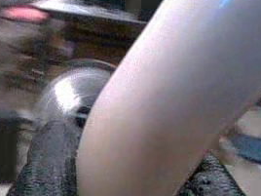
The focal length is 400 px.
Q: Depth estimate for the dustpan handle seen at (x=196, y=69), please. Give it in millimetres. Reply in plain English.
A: The distance from the camera to the dustpan handle seen at (x=196, y=69) is 65 millimetres.
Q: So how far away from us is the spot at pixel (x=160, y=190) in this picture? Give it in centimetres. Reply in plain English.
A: From the viewpoint of this photo, the spot at pixel (x=160, y=190) is 6.9 centimetres away.
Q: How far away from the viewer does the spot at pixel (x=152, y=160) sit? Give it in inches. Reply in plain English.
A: Looking through the camera, the spot at pixel (x=152, y=160) is about 2.6 inches away.
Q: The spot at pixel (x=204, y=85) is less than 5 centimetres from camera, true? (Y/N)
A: N
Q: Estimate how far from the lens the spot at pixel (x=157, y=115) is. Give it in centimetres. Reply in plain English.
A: In this image, the depth of the spot at pixel (x=157, y=115) is roughly 6.6 centimetres.
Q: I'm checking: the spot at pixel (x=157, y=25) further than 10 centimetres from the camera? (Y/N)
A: N
